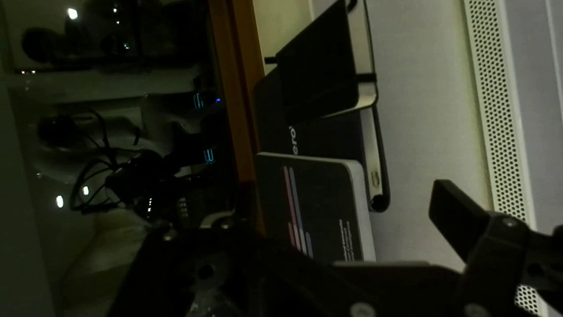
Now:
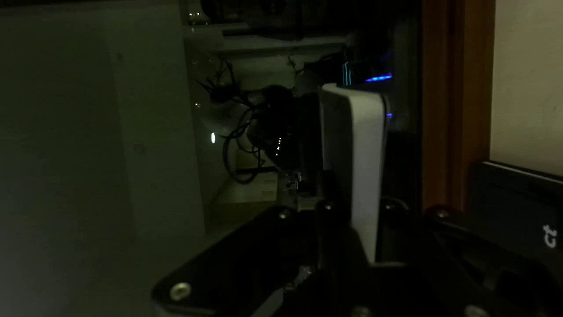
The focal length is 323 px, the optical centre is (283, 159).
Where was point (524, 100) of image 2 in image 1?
[270, 23]
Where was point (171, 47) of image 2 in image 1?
out of view
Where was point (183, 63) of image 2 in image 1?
[11, 115]
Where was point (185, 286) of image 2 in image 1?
on the gripper
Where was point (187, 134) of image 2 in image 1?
[22, 198]
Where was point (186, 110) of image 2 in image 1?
[19, 169]
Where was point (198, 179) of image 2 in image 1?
[41, 251]
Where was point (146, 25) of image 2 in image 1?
out of view
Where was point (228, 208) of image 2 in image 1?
[88, 280]
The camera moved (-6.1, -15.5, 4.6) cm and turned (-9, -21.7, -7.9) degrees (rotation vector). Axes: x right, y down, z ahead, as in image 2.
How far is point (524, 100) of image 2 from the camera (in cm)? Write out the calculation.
In image 1: (270, 23)
Lens distortion: small
Corrected for the turn = (270, 23) rotated by (9, 21.7, 7.9) degrees = (428, -47)
Shift in y = -47 - 100 = -147 px
Pixels from centre = -47 - 159 = -206 px
Depth = (focal length * move down - pixels from centre * move ahead) / shift = (323 * (-15.5) - (-206) * 4.6) / (-147) = (-5006.5 - (-947.6)) / (-147) = -4058.9 / (-147) = 27.6 cm
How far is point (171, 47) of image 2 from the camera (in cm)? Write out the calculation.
In image 1: out of view, so can't triangulate
Estimated depth ≈ 400.6 cm
